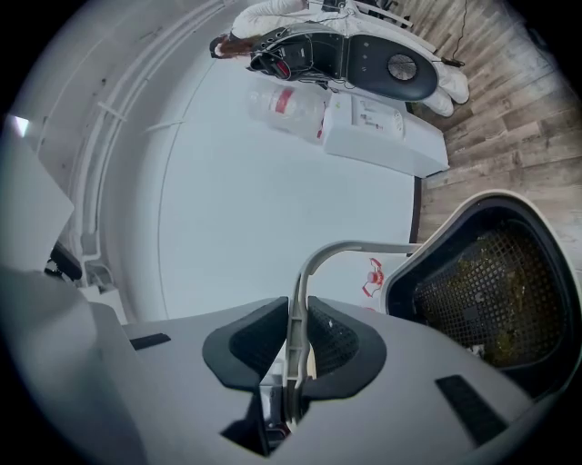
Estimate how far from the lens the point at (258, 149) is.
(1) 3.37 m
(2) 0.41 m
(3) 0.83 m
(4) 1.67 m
3

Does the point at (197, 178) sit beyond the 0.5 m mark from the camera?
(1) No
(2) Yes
2

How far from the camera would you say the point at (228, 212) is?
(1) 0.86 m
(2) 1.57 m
1

